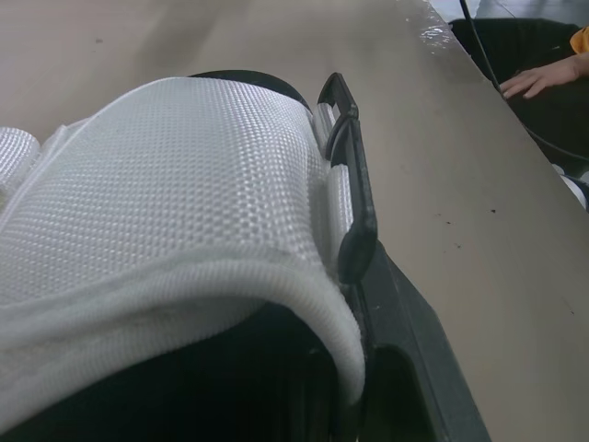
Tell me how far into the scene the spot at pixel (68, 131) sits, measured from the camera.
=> 10.0 centimeters
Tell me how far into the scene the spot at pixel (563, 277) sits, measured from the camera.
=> 13.0 centimeters
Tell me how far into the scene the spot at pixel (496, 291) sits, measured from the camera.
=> 12.6 centimeters
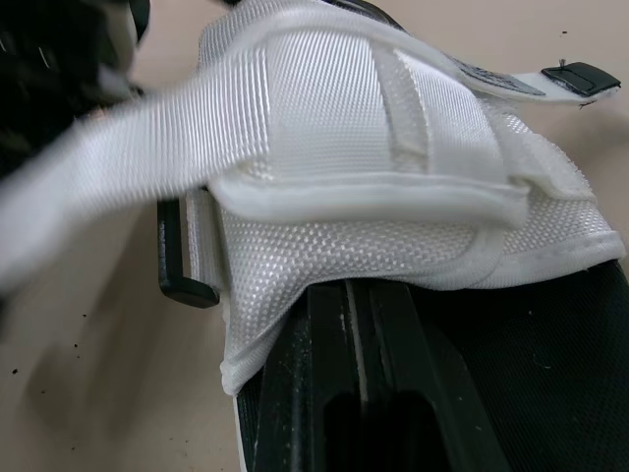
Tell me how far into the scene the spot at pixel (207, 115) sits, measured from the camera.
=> 7.2 centimeters
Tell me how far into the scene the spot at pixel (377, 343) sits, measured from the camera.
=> 6.0 centimeters
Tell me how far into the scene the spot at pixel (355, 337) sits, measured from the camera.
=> 6.1 centimeters
